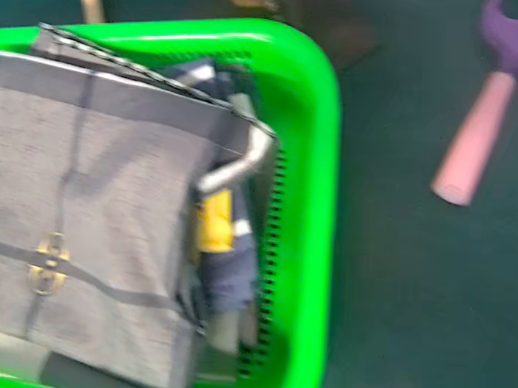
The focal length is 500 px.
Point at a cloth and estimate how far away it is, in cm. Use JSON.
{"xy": [54, 241], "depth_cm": 35.0}
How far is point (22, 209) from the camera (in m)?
0.36
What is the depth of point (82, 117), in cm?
34.9
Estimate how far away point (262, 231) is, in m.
0.37
